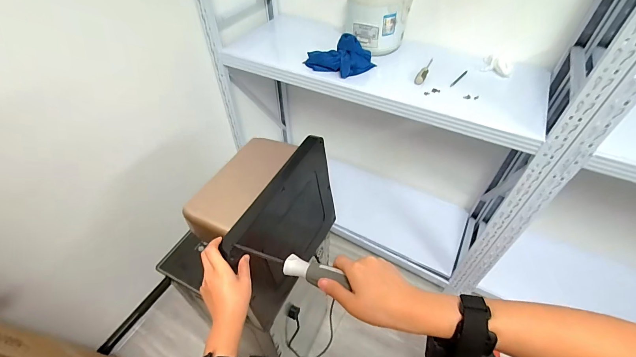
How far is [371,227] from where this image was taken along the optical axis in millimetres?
1607

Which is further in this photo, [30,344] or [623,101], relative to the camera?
[30,344]

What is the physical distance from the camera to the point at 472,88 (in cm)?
100.5

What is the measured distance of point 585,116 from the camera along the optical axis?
0.74m

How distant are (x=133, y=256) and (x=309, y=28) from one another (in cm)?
129.2

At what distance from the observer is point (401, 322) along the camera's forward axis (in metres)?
0.32

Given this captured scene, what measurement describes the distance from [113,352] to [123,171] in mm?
803

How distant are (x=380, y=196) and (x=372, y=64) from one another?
0.75 metres

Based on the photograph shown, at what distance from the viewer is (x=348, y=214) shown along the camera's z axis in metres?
1.64

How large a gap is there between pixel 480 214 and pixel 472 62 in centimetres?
83.9

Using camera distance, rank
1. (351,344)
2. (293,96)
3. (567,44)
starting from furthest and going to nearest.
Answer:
(293,96), (351,344), (567,44)

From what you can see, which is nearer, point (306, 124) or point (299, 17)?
point (299, 17)

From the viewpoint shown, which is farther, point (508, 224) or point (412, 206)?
point (412, 206)

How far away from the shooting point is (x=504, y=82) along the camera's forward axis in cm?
103.7

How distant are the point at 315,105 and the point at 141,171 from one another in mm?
992

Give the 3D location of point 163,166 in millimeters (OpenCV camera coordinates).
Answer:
(-716, -54, 1436)

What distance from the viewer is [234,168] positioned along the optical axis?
61.4 cm

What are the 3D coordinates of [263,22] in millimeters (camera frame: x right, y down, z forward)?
(-256, -734, 1449)

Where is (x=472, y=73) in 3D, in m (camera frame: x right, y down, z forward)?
(0.528, -0.358, 1.057)

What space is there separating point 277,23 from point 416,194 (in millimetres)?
1099

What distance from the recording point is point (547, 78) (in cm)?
105.0

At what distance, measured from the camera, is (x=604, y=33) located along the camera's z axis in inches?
36.63

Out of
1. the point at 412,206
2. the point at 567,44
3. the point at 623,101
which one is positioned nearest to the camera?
the point at 623,101
